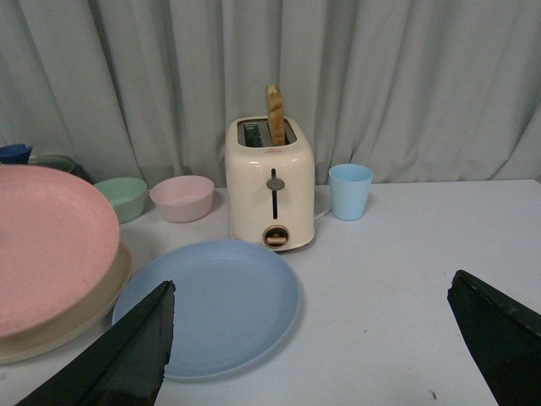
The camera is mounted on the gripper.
Compute the distance between the fingertips and the cream toaster. Use centimeters. Answer: 35.4
how far do the fingers have to go forward to get to the pink plate at column 59, row 224
Use centimeters. Answer: 27.4
Is the gripper currently to the right of the pink plate at column 59, row 224, so that it must move left? Answer: Yes
Guess how far the blue plate at column 237, row 293 is from the lens. Use centimeters. Answer: 45.3
What's the left-right and up-down distance between where the gripper is pointing and the blue plate at column 237, row 293? Use centimeters. Use signs: + is right and down. Answer: -5.3, 25.8
